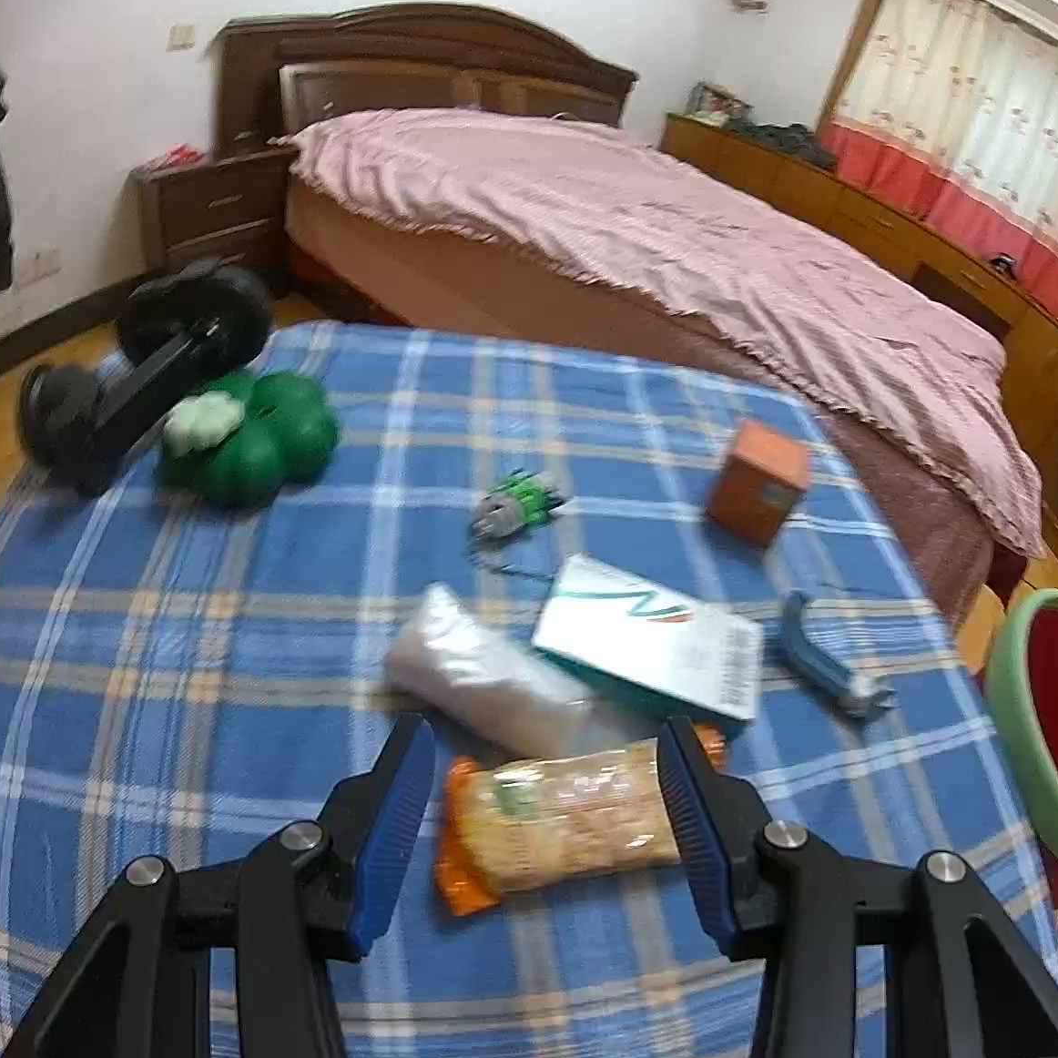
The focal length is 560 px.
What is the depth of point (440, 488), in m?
0.266
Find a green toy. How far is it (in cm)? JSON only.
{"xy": [248, 436], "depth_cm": 22.4}
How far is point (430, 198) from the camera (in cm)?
97.0
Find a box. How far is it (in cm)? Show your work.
Position in the image: (662, 650)
Edge pixels: (544, 606), (758, 689)
Apparent span = √((758 − 544)² + (689 − 606)²) = 230 px
True span ≈ 9.0 cm
Distance from the camera = focal length × true span / apparent span = 560 × 9.0 / 230 = 21.9 cm
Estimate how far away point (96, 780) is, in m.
0.142
